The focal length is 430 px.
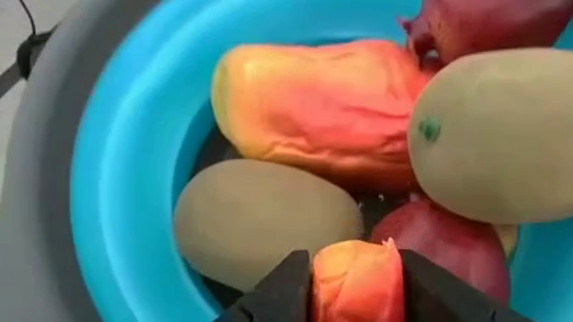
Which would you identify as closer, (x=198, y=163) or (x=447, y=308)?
(x=447, y=308)

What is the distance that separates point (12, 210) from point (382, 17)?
14.5cm

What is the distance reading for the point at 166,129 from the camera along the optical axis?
16.3 centimetres

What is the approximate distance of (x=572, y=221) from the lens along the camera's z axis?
0.14m

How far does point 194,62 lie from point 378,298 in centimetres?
12.2

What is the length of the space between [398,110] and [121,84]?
3.77 inches

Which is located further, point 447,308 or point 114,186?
point 114,186

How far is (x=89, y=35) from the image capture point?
0.14 m

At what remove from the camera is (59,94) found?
0.13m

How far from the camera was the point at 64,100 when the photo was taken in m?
0.13

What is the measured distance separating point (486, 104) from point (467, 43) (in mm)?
38

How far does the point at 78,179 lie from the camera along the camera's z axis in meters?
0.14

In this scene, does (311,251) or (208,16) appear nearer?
(311,251)

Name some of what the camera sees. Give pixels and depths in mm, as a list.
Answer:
- blue bowl [137,146]: 154 mm

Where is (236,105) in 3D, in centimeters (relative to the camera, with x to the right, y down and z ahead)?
(-1.8, -2.0, 16.3)

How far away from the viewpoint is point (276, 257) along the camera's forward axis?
13.5 cm

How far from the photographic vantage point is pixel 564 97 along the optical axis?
3.84 inches

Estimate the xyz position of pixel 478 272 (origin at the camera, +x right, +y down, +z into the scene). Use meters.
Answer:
(0.055, 0.032, 0.118)
